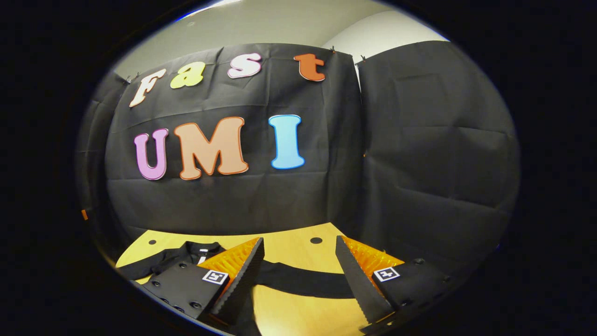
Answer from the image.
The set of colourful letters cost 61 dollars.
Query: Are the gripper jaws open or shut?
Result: Open
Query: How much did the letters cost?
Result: 61 dollars
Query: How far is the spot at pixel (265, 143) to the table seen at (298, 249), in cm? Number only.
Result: 55.7
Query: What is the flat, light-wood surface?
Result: table
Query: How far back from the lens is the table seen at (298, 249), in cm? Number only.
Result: 57.3
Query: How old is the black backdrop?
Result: Can't tell from the photo
